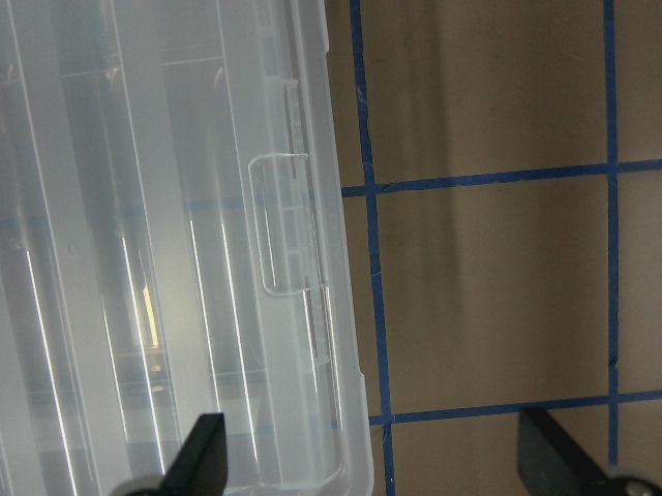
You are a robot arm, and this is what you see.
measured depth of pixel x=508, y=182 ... 18 in
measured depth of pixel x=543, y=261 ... 19 in
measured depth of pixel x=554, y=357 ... 19 in
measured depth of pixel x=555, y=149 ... 18 in
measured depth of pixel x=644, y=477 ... 20 in
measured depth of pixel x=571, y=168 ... 18 in
